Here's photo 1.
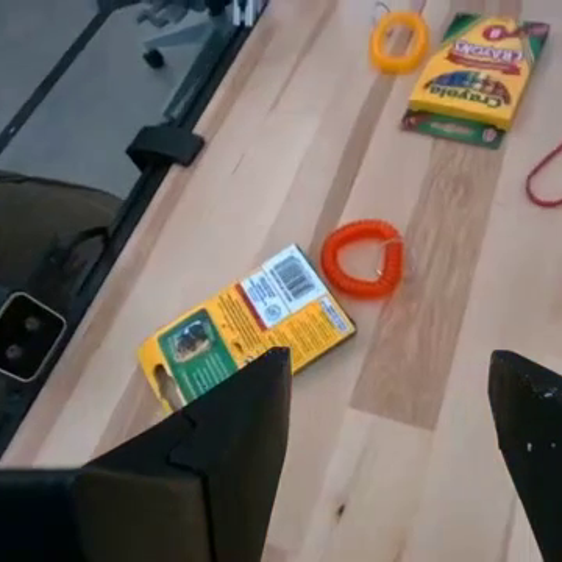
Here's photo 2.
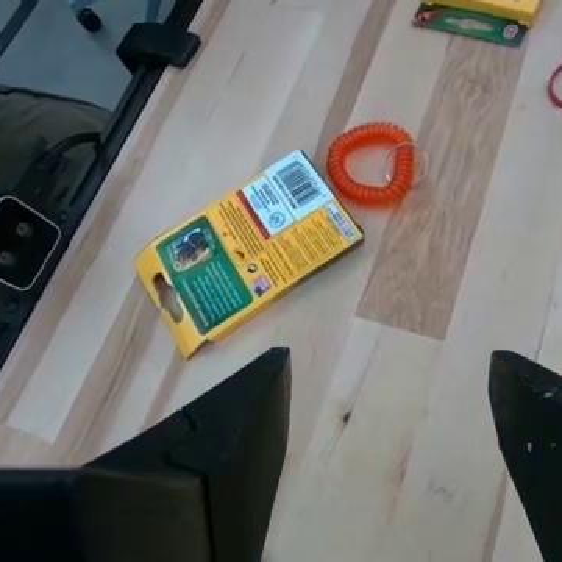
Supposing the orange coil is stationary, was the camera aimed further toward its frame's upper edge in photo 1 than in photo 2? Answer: yes
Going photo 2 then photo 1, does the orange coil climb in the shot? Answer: no
